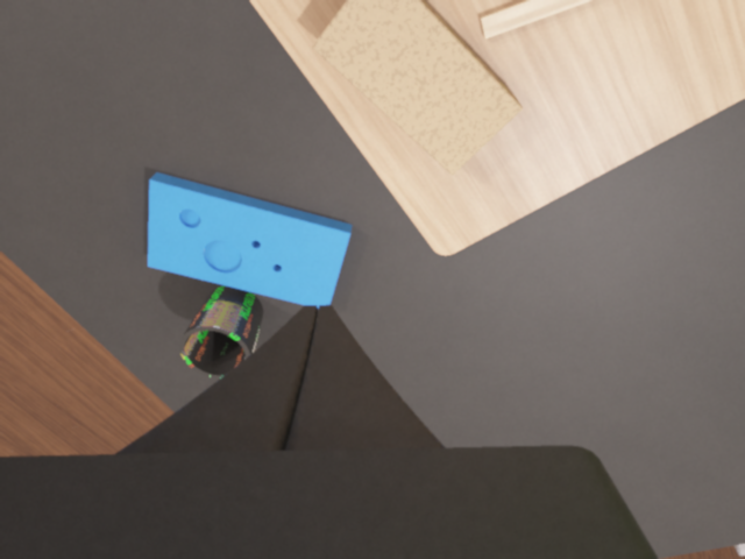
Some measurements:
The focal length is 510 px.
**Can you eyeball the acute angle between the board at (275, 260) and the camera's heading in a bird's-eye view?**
79 degrees

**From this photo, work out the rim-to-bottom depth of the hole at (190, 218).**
0.004m

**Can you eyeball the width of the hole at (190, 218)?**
0.014m

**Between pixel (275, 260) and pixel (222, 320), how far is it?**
0.053m

